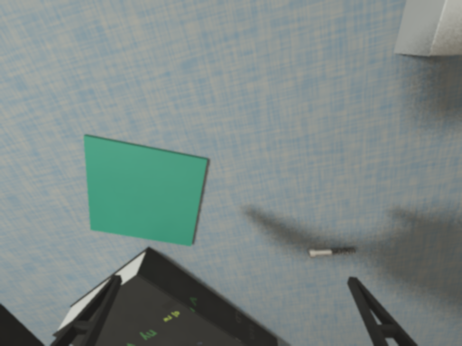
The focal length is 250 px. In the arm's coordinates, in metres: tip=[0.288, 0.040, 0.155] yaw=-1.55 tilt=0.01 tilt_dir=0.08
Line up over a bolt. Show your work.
Bolt: pixel (329, 251)
Spot straight below the gripper: (234, 177)
Gap right in the image ≈ 0.085 m
Gap up in the image ≈ -0.074 m
Image right, in the arm's axes = (cos(yaw), sin(yaw)) = (cos(-1.55), sin(-1.55)) = (0.021, -1.000)
Image up, in the arm's axes = (-sin(yaw), cos(yaw)) = (1.000, 0.021)
Move = gap right * image right + gap up * image up = 0.085 * (0.021, -1.000) + (-0.074) * (1.000, 0.021) = (-0.072, -0.087) m
Goal = tip + move = (0.288, 0.040) + (-0.072, -0.087) = (0.216, -0.047) m
Distance to move = sqrt((-0.072)^2 + (-0.087)^2) = 0.113 m
Lined up to begin with (within 0.02 m)? 0.113 >= 0.02, so no
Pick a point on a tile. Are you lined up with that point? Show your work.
Tile: pixel (143, 190)
Spot straight below the gripper: (234, 177)
Gap right in the image ≈ -0.073 m
Gap up in the image ≈ -0.010 m
Image right, in the arm's axes = (cos(yaw), sin(yaw)) = (cos(-1.55), sin(-1.55)) = (0.021, -1.000)
Image up, in the arm's axes = (-sin(yaw), cos(yaw)) = (1.000, 0.021)
Move = gap right * image right + gap up * image up = -0.073 * (0.021, -1.000) + (-0.010) * (1.000, 0.021) = (-0.012, 0.073) m
Goal = tip + move = (0.288, 0.040) + (-0.012, 0.073) = (0.276, 0.113) m
Distance to move = sqrt((-0.012)^2 + 0.073^2) = 0.074 m
Lined up (within 0.02 m)? 0.074 >= 0.02, so no
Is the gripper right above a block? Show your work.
Block: pixel (430, 28)
Spot straight below the gripper: (234, 177)
Gap right in the image ≈ 0.097 m
Gap up in the image ≈ 0.101 m
Image right, in the arm's axes = (cos(yaw), sin(yaw)) = (cos(-1.55), sin(-1.55)) = (0.021, -1.000)
Image up, in the arm's axes = (-sin(yaw), cos(yaw)) = (1.000, 0.021)
Move = gap right * image right + gap up * image up = 0.097 * (0.021, -1.000) + 0.101 * (1.000, 0.021) = (0.103, -0.095) m
Goal = tip + move = (0.288, 0.040) + (0.103, -0.095) = (0.391, -0.055) m
Distance to move = sqrt(0.103^2 + (-0.095)^2) = 0.140 m
Lined up (within 0.02 m)? 0.140 >= 0.02, so no
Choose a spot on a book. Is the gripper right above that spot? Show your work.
Book: pixel (168, 310)
Spot straight below the gripper: (234, 177)
Gap right in the image ≈ -0.061 m
Gap up in the image ≈ -0.123 m
Image right, in the arm's axes = (cos(yaw), sin(yaw)) = (cos(-1.55), sin(-1.55)) = (0.021, -1.000)
Image up, in the arm's axes = (-sin(yaw), cos(yaw)) = (1.000, 0.021)
Move = gap right * image right + gap up * image up = -0.061 * (0.021, -1.000) + (-0.123) * (1.000, 0.021) = (-0.124, 0.058) m
Goal = tip + move = (0.288, 0.040) + (-0.124, 0.058) = (0.164, 0.098) m
Distance to move = sqrt((-0.124)^2 + 0.058^2) = 0.137 m
Lined up (within 0.02 m)? 0.137 >= 0.02, so no
